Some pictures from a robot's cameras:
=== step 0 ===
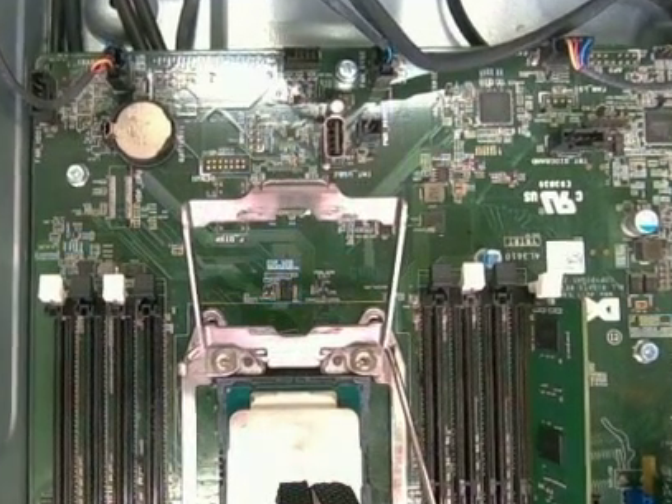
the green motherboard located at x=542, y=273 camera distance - 21.1cm.
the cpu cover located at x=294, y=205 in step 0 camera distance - 22.6cm.
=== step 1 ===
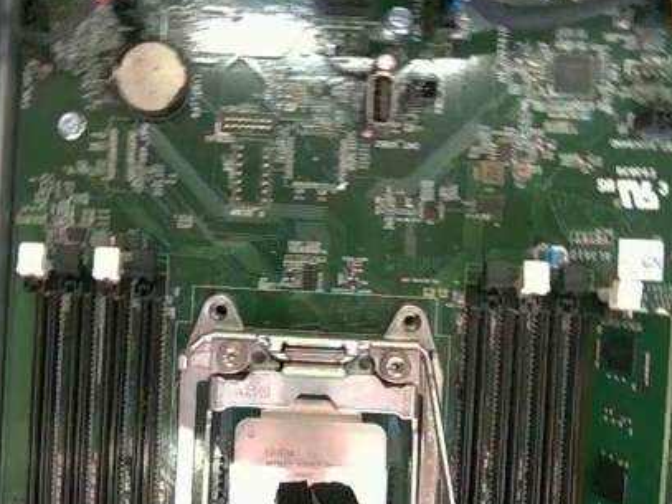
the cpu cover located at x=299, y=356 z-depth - 18.5cm.
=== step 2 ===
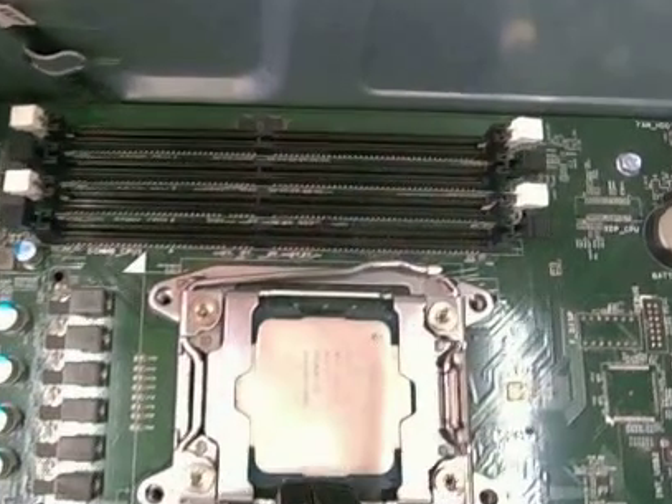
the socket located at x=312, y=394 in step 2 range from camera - 18.3cm.
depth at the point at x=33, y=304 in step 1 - 18.4cm.
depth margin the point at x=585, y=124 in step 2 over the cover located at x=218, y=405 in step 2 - 4.2cm.
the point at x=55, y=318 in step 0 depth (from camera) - 21.2cm.
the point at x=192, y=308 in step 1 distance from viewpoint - 18.9cm.
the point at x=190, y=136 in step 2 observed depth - 20.2cm.
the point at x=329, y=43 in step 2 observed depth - 18.1cm.
